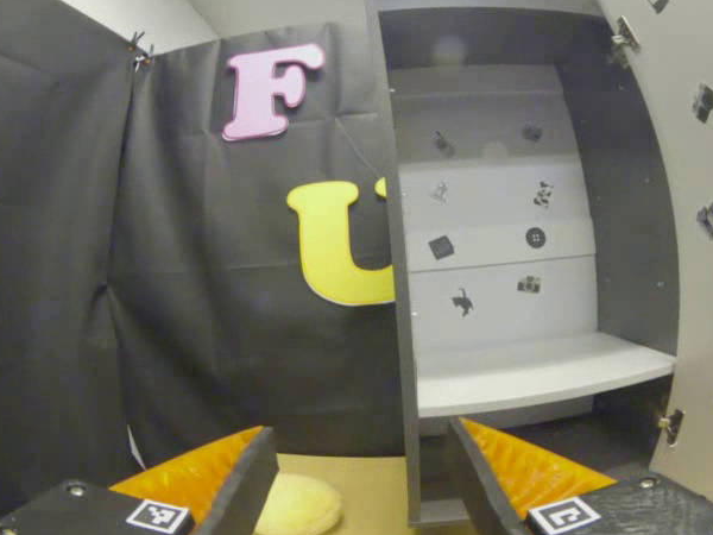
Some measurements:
Depth-wise, which is further back, the cabinet at pixel (518, 212) or the white shelf at pixel (543, 372)? Answer: cabinet
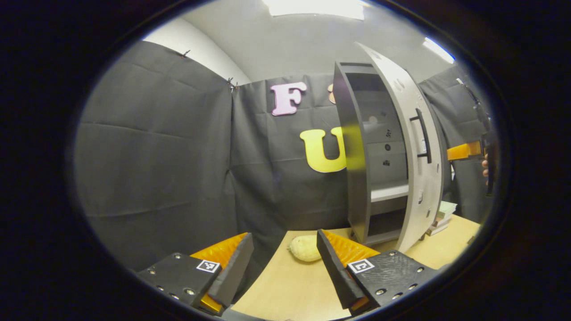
Depth-wise, which is further back, the shelf at pixel (389, 191) or the spot at pixel (179, 178)? Answer: spot at pixel (179, 178)
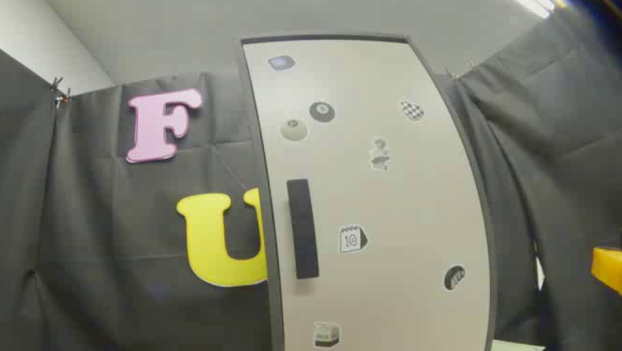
Depth-wise, which is further back, the spot at pixel (198, 160) or the cabinet at pixel (373, 235)? Answer: spot at pixel (198, 160)
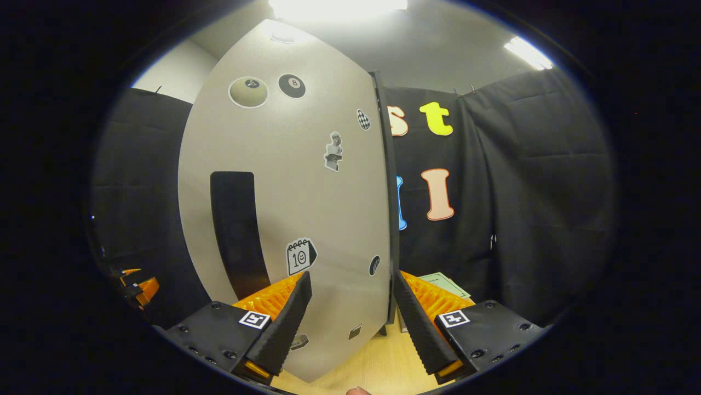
Depth-wise, which is further back, the spot at pixel (280, 305) or the green book at pixel (444, 282)? Answer: green book at pixel (444, 282)
